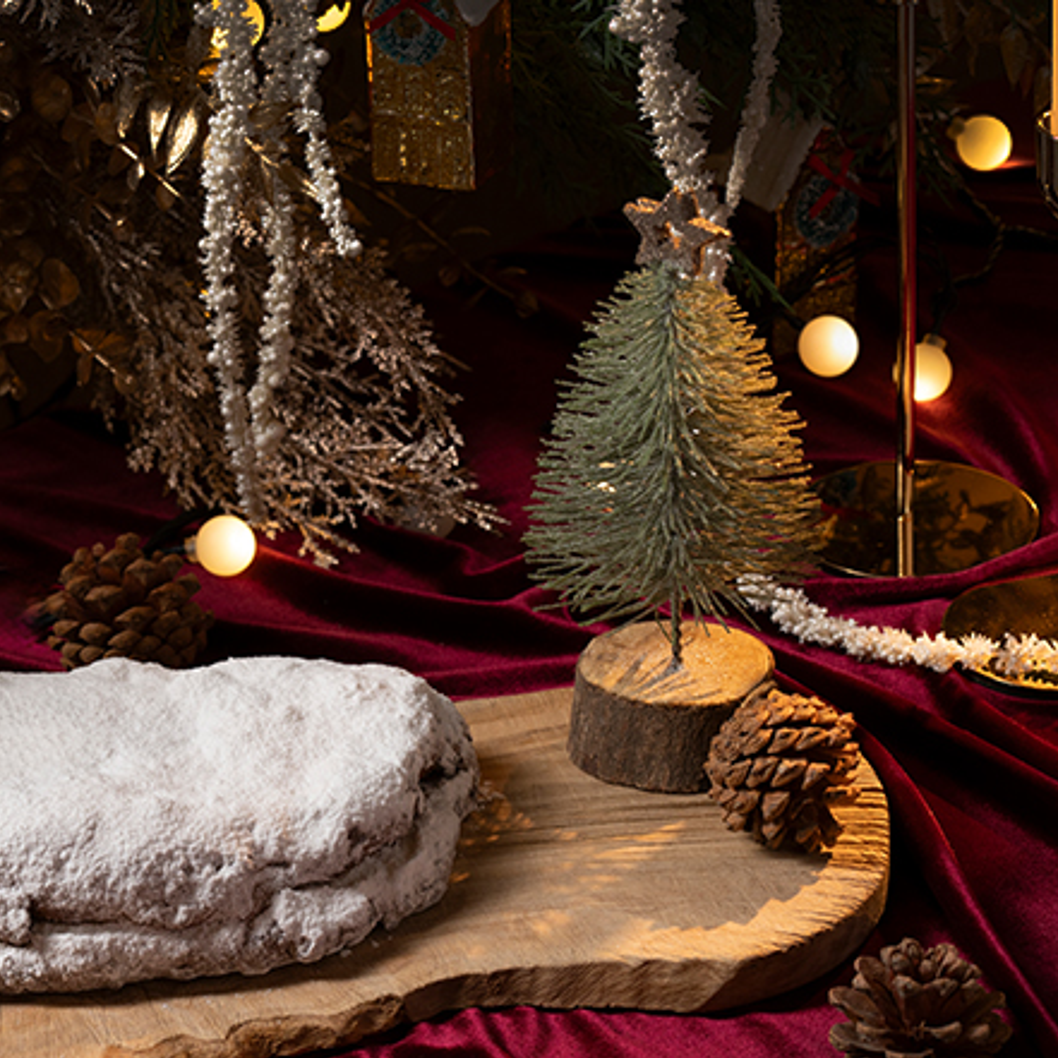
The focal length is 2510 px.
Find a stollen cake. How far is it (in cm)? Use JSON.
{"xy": [82, 824], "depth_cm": 70.2}
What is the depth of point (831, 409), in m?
1.04
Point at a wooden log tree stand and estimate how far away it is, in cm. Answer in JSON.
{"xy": [660, 701], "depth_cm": 76.3}
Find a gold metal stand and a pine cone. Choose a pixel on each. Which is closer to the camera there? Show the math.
Gold metal stand: pixel (934, 519), depth ~ 96.2 cm
Pine cone: pixel (920, 1020), depth ~ 67.4 cm
Depths: 67.4 < 96.2
Answer: pine cone
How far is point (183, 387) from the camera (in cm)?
97.2
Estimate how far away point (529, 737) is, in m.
0.81
